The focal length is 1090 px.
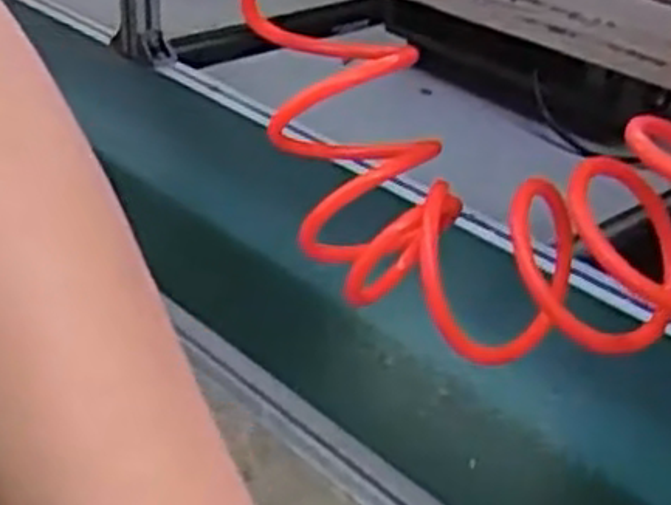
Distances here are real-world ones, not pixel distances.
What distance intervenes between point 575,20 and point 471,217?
0.57 meters

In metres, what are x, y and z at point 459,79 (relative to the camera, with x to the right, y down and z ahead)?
(0.161, -0.225, 1.403)

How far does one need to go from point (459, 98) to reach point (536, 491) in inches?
29.76

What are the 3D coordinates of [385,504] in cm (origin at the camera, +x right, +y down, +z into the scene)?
(3.4, 17.3, 75.8)

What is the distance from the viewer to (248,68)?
4.664ft

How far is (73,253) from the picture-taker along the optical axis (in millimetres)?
246

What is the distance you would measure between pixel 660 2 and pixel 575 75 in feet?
2.75

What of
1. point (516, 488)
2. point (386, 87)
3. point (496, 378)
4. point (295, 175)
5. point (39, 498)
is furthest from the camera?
point (386, 87)

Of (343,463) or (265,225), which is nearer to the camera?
(343,463)

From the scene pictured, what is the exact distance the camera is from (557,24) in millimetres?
544

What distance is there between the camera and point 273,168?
1.20 metres

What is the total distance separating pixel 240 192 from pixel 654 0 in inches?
29.91

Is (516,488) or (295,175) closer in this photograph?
(516,488)

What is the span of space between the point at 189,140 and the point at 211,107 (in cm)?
5.6

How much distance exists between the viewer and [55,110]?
10.16 inches

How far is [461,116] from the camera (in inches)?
56.82

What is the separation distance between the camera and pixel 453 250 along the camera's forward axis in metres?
1.08

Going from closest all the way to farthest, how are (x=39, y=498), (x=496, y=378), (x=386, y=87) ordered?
(x=39, y=498) → (x=496, y=378) → (x=386, y=87)

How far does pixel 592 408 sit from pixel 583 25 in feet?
1.31

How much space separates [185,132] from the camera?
133.6cm

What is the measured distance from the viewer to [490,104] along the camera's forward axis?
4.627 feet

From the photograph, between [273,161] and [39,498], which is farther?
[273,161]

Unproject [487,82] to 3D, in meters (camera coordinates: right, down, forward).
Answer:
(0.196, -0.218, 1.387)
